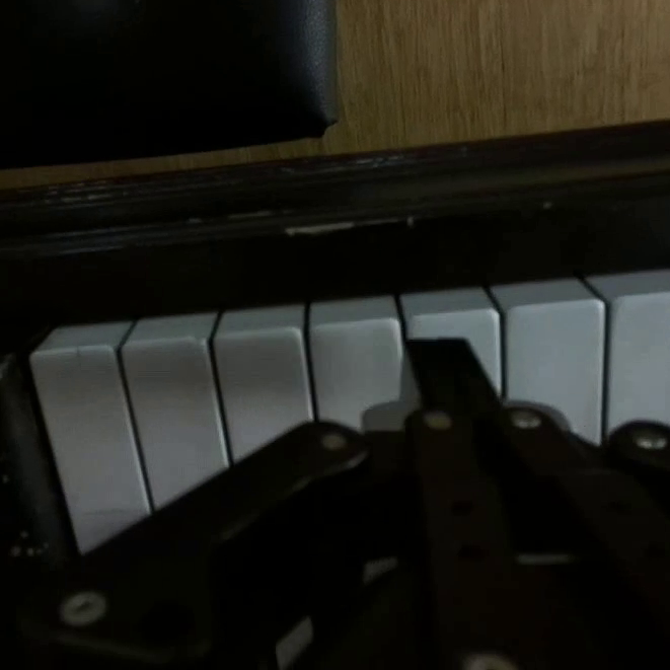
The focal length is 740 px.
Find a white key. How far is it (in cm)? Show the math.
Position in the image: (73, 359)
Edges: (49, 442), (133, 433)
Size in pixels = sqrt((133 - 49)^2 + (442 - 433)^2) = 84 px
Real size ≈ 2.2 cm
Depth = focal length * real size / size in pixels = 740 * 2.2 / 84 = 19.4 cm
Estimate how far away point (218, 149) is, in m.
0.438
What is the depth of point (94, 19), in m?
0.417
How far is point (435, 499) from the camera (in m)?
0.098
